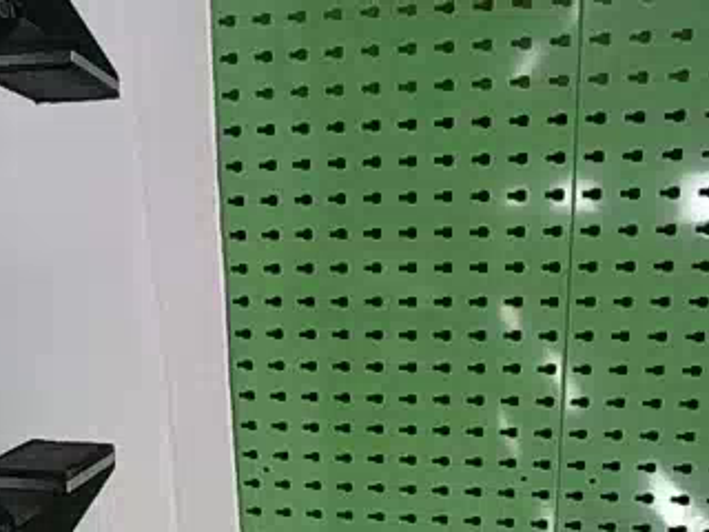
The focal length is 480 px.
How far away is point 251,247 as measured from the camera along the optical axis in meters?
0.701

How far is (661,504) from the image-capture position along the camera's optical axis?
0.704 metres

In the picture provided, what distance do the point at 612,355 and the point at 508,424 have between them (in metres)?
0.177

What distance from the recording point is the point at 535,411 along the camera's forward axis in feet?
2.299

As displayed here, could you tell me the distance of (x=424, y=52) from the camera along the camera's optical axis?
0.647 m

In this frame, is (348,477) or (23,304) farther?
(348,477)

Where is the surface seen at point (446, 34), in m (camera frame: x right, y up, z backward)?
(0.123, 0.310, -0.641)

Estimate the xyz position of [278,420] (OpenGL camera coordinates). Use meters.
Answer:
(-0.119, -0.239, -0.737)

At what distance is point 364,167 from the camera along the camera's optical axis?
67.3 cm

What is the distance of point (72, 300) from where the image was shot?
405mm

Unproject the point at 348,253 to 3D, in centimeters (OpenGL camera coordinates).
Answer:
(-0.8, 1.8, -69.1)

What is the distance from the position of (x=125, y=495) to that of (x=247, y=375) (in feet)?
0.953

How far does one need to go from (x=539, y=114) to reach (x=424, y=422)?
1.529 feet

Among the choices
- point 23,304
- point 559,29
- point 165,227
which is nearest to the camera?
point 23,304

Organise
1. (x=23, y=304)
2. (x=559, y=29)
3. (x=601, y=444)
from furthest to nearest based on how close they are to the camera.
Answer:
(x=601, y=444) → (x=559, y=29) → (x=23, y=304)

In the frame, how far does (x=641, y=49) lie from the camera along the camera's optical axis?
2.041 ft

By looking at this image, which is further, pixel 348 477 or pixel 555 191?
pixel 348 477

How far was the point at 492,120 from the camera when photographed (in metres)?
0.650

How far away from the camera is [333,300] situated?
2.315 feet

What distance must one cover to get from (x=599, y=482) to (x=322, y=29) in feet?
2.500

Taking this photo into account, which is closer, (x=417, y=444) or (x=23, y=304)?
(x=23, y=304)

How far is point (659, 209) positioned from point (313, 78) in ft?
1.644

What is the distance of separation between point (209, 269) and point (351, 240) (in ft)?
0.691
